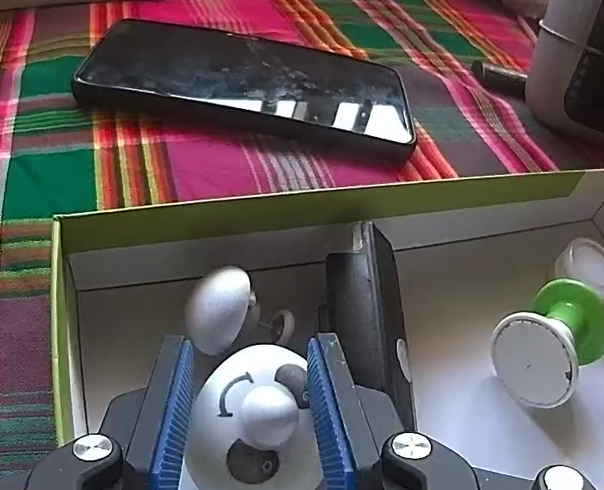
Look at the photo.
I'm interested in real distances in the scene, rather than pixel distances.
> Please determine how far apart the spot at pixel <415, 470> and the spot at pixel <17, 437> are.
10.7 cm
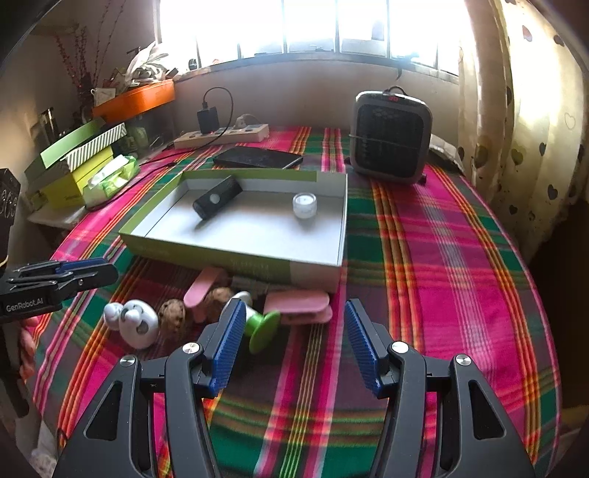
> Please determine how far apart the spot at pixel <177, 105> and the spot at pixel <398, 368> are.
83.1 cm
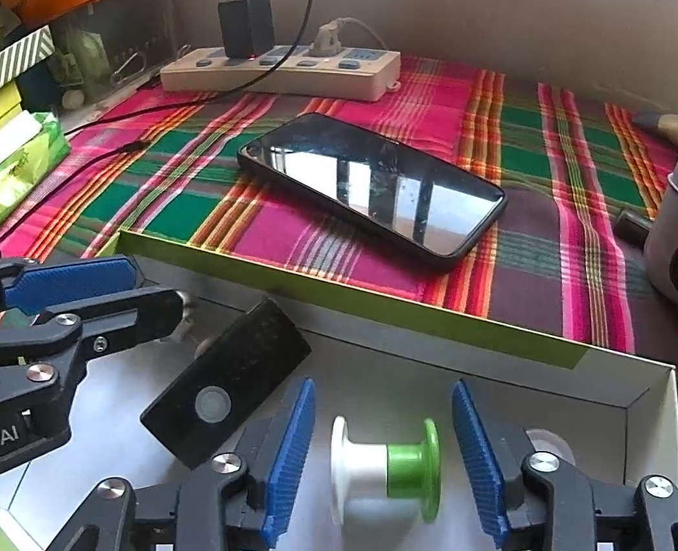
> Please determine how far apart the spot at pixel <202, 161> and the spot at pixel <424, 413> are.
22.6 cm
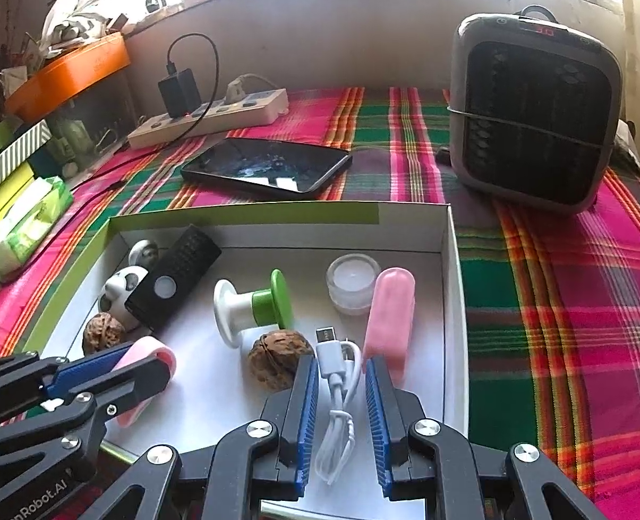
> Please determine how far apart the spot at pixel <594, 408> and the spot at pixel <191, 352> are.
20.8 cm
